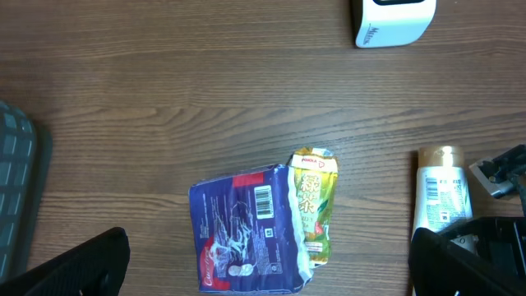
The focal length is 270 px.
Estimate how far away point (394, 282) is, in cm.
33.6
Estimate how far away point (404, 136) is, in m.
0.363
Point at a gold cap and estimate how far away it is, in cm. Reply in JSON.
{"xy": [436, 155], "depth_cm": 32.6}
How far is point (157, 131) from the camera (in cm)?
38.3
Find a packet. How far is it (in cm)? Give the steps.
Location: (313, 161)
Opposite edges: (310, 148), (331, 252)
Apparent size = sqrt((331 - 310)^2 + (252 - 148)^2) = 106 px
Actual size: about 12.7 cm
Depth = focal length * actual size / apparent size = 270 * 12.7 / 106 = 32.3 cm
